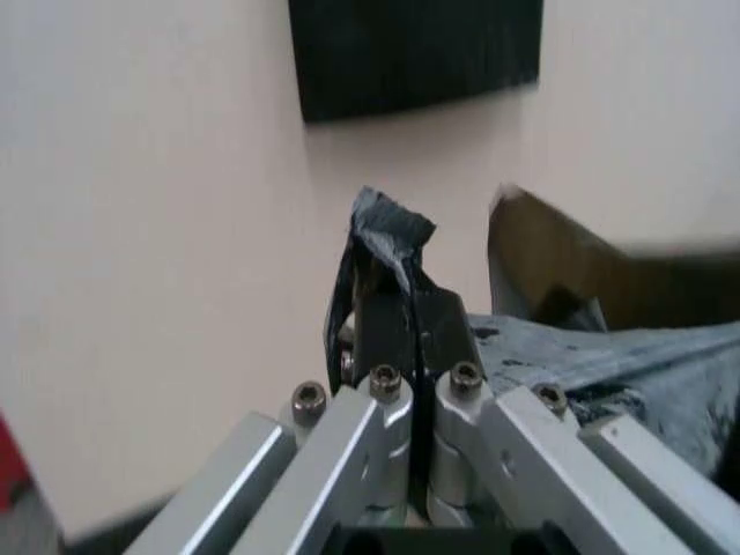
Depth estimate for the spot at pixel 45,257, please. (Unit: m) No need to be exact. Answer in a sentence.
Relative to the camera, the spot at pixel 45,257 sits at a depth of 0.40 m.

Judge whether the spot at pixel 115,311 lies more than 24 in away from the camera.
no

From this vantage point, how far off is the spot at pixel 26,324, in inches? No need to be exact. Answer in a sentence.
Measured from the camera, the spot at pixel 26,324 is 16 in away.

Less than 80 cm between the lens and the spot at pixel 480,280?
yes

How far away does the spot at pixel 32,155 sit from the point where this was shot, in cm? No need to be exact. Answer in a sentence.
Along the camera's viewing axis, the spot at pixel 32,155 is 37 cm out.

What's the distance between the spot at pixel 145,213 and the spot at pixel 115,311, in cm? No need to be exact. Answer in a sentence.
As the crow flies, the spot at pixel 145,213 to the spot at pixel 115,311 is 10 cm.

